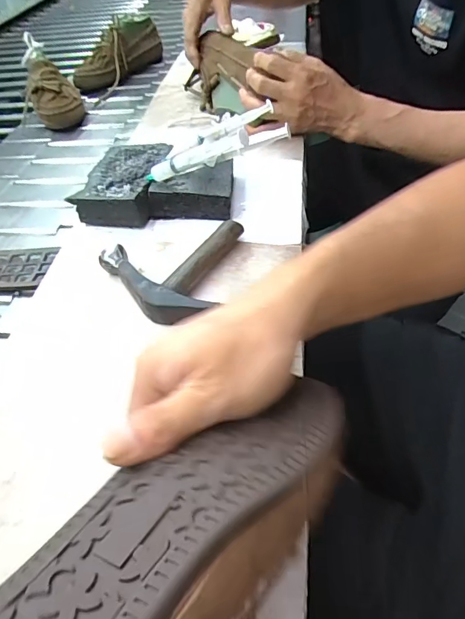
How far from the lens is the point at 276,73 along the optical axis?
542 millimetres

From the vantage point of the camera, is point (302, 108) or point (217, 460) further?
point (302, 108)

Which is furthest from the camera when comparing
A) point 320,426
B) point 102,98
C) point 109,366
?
point 102,98

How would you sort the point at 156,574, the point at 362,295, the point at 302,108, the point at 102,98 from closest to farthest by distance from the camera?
the point at 156,574 < the point at 362,295 < the point at 302,108 < the point at 102,98

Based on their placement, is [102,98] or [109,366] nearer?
[109,366]

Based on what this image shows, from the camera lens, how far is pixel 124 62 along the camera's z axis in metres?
0.955

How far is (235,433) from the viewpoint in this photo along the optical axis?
0.225 meters

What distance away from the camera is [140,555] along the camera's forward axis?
168 millimetres

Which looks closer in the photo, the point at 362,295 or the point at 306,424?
the point at 306,424

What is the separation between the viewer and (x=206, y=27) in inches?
28.01

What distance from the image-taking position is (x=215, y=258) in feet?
1.327

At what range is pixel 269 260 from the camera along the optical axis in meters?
0.420

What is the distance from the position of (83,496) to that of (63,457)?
1.37 inches

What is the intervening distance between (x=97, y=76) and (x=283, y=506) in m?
1.003

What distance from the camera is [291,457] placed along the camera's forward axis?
0.212 m

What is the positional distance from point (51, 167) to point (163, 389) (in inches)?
24.71

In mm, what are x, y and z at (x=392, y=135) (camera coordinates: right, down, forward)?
(211, -230, 573)

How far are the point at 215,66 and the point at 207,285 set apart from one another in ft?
1.368

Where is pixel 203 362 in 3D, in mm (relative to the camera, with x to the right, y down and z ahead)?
(-15, 27, 223)

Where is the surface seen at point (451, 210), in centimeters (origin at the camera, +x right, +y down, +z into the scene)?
(14.3, -6.5, 28.4)

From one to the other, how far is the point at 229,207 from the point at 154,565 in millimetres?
355

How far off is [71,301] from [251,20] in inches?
32.52

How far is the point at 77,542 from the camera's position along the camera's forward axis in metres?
0.178
